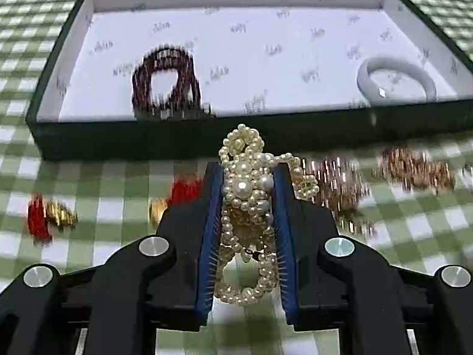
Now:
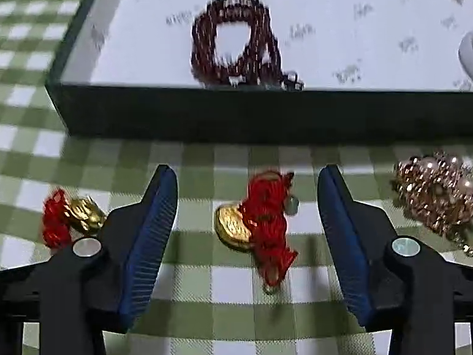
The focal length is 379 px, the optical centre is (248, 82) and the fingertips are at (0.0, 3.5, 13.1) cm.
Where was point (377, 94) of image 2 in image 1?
[275, 116]
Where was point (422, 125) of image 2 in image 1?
[315, 137]
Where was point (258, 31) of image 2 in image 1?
[183, 75]
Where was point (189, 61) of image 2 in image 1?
[130, 102]
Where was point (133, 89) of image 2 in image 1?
[90, 123]
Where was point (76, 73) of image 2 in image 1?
[47, 113]
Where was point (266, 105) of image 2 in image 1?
[189, 129]
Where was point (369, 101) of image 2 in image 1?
[269, 122]
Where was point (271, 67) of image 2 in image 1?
[192, 103]
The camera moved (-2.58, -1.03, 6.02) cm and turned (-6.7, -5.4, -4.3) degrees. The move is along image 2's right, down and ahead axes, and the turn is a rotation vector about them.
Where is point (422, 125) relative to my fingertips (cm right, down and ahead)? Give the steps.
Same point in image 1: (315, 137)
Lens distortion: too large to triangulate
Depth ~ 16.7 cm
Right of the camera ~ 8.3 cm
Down from the camera ~ 2.1 cm
From the fingertips = (right, down, depth) - fingertips = (8.3, 2.1, 16.7) - (0.0, 3.5, 13.1) = (8.3, -1.4, 3.6) cm
Between the fingers? no
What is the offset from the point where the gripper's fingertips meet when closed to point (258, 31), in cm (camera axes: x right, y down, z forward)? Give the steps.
Same point in image 1: (183, 75)
Lens distortion: small
With the camera's turn undone = (183, 75) rotated by (6.7, 5.4, 4.3) degrees = (221, 27)
Parallax in x = 221 - 258 = -37 px
Pixels from centre = 221 - 248 = -27 px
Depth = (focal length * move right - pixels from centre * move ahead) / parallax = (379 * (-2.58) - (-27) * 6.02) / (-37) = (-977.82 - (-162.54)) / (-37) = -815.28 / (-37) = 22.0 cm
Right of the camera = (x - centre x) * depth / focal length = (258 - 248) * 22.0 / 379 = 0.6 cm
Down from the camera = (y - centre y) * depth / focal length = (31 - 82) * 22.0 / 379 = -3.0 cm
From the fingertips = (right, down, depth) - fingertips = (0.6, -3.0, 22.0) - (0.0, 3.5, 13.1) = (0.6, -6.5, 8.9) cm
Between the fingers? no
